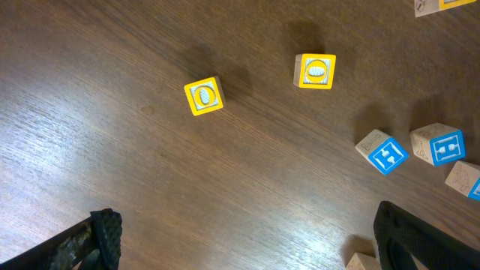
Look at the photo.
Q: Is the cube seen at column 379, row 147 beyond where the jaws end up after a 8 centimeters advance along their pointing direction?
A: Yes.
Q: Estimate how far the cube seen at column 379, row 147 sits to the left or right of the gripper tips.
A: Should be 5.4 inches to the right.
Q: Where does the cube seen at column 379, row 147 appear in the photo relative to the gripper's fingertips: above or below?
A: In the photo, the cube seen at column 379, row 147 is above the gripper's fingertips.
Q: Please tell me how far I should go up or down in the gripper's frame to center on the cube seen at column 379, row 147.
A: It's 1.7 inches down in the gripper's frame.
